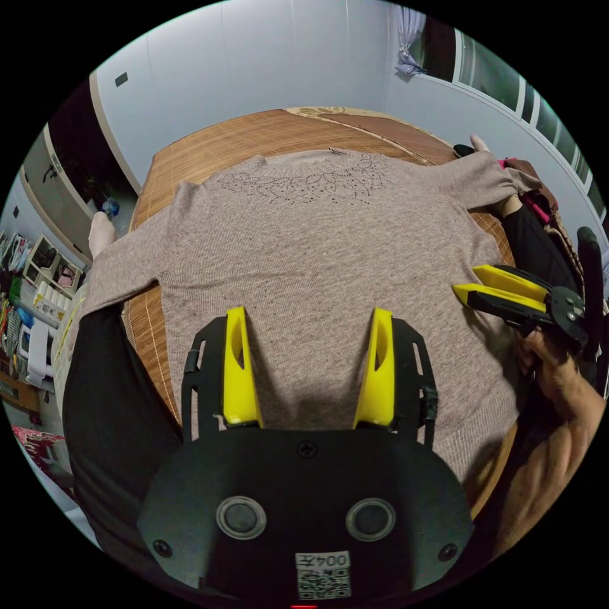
### Find the depth of the point at (x=422, y=238).
270 millimeters.

### So how far away from us is the point at (x=305, y=268) in this picture?
243 millimeters.

### What's the depth to the point at (x=454, y=314)?
217 millimeters.

### distance from camera to the point at (x=251, y=321)?
214 millimeters.

### Which is the far one, the point at (x=433, y=349) or the point at (x=278, y=189)?
The point at (x=278, y=189).

### what's the real distance the point at (x=422, y=238) to the point at (x=251, y=321)
315 millimeters.

### In this picture, how far from the camera is the point at (x=276, y=249)?
254 millimeters.

